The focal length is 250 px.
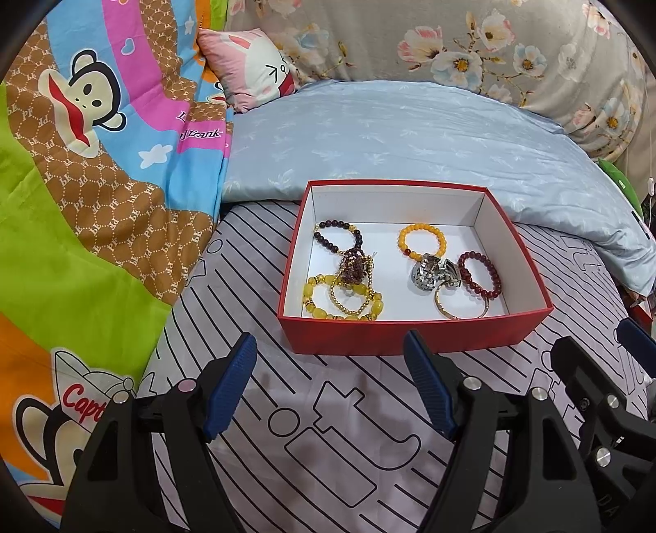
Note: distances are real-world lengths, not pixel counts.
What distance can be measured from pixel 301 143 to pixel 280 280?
28.9cm

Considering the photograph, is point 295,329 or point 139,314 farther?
point 139,314

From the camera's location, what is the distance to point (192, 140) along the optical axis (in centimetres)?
39.1

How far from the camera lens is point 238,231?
32.8 centimetres

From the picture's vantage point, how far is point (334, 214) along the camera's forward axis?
317mm

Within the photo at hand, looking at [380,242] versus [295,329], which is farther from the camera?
[380,242]

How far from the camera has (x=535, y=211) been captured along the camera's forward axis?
28.4cm

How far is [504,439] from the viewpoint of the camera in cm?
13.7

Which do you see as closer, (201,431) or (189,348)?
(201,431)

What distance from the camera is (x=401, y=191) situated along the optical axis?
28.4cm

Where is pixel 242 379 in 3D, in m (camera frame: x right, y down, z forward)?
(-0.035, 0.045, 0.090)

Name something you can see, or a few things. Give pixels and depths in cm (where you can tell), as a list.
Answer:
- silver watch [433,273]: 25.0 cm
- cartoon monkey blanket [82,185]
- thin bangle [459,308]
- pink rabbit pillow [250,74]: 59.7 cm
- yellow bead bracelet [324,304]
- orange bead bracelet [422,242]

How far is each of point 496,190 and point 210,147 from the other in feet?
1.599

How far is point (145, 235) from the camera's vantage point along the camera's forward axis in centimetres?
28.9

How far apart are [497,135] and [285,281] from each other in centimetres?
67.1

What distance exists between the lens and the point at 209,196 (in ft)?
1.110

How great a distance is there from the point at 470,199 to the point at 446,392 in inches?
11.20

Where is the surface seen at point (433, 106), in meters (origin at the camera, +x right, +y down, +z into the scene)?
(0.331, -0.498, 0.623)
